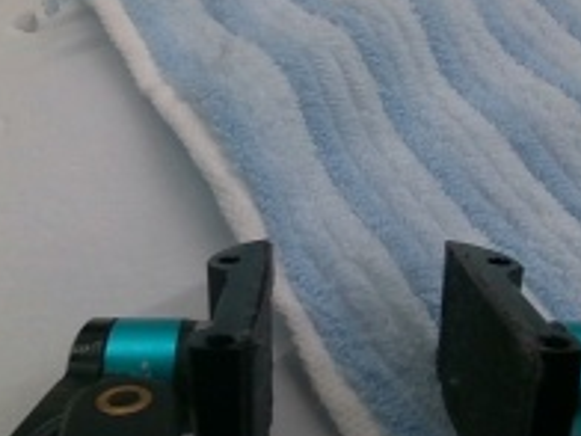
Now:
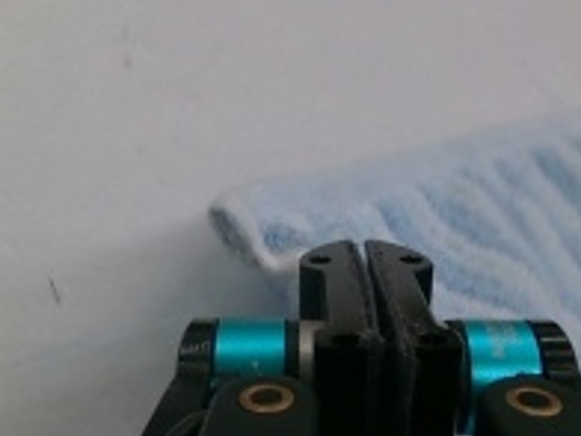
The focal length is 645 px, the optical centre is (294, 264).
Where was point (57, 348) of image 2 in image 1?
out of view
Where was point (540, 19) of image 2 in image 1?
out of view
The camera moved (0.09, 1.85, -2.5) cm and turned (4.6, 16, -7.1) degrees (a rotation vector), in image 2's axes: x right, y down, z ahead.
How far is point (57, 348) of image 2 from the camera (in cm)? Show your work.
Same point in image 1: out of view, so can't triangulate
Estimated depth ≈ 11.7 cm
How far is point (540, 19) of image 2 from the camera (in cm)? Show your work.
Same point in image 1: out of view, so can't triangulate
Estimated depth ≈ 27.1 cm
